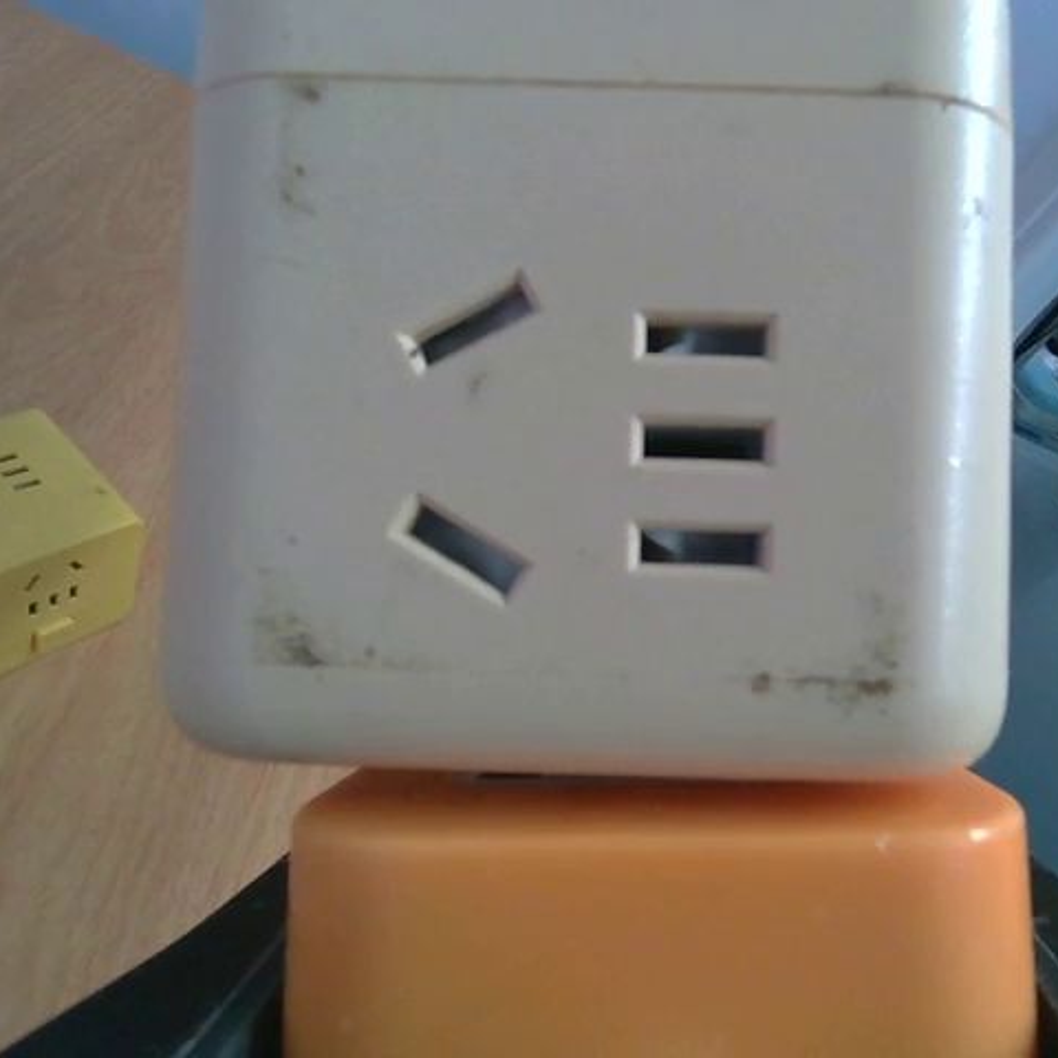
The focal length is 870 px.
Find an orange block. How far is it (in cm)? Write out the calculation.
Location: (483, 920)
Edges: (292, 914), (1030, 914)
Apparent size = 1030 - 292 = 738 px
Real size: about 5.6 cm
Depth = focal length * real size / apparent size = 870 * 5.6 / 738 = 6.6 cm
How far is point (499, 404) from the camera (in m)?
0.061
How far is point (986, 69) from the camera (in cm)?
6.4
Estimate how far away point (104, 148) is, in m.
0.499
